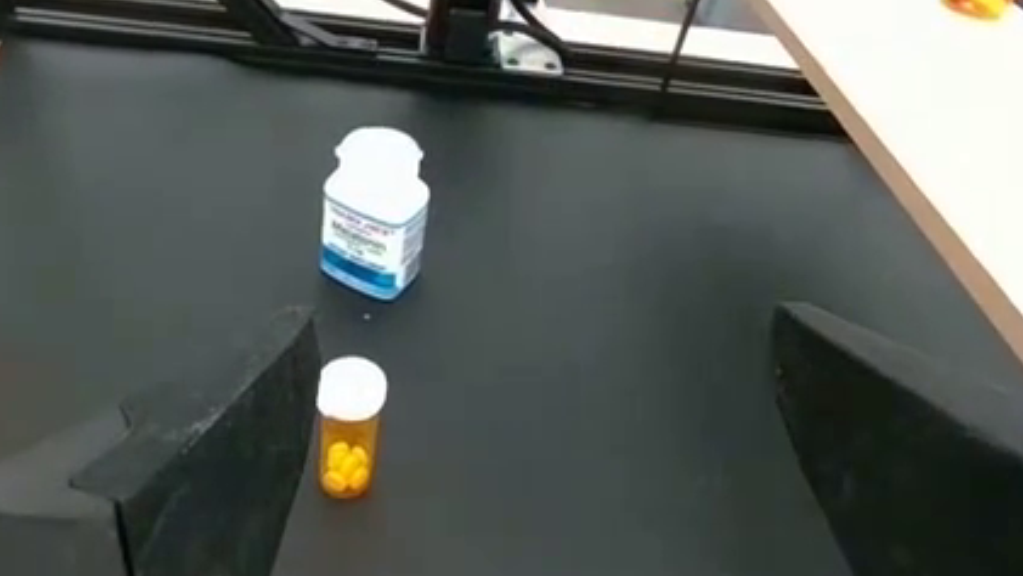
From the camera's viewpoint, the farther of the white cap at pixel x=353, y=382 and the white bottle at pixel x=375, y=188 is the white bottle.
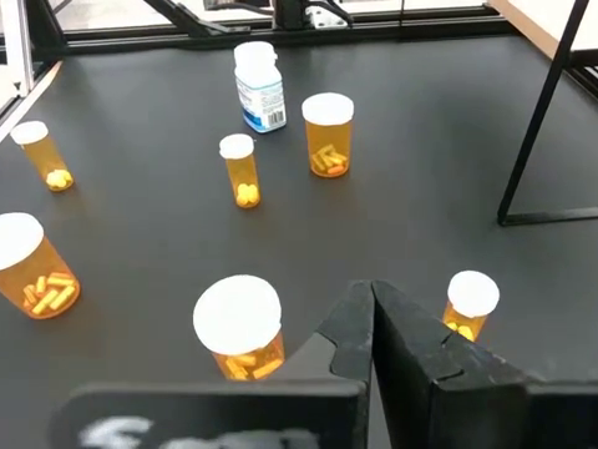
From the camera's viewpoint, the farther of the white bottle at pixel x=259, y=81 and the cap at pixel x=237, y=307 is the white bottle.
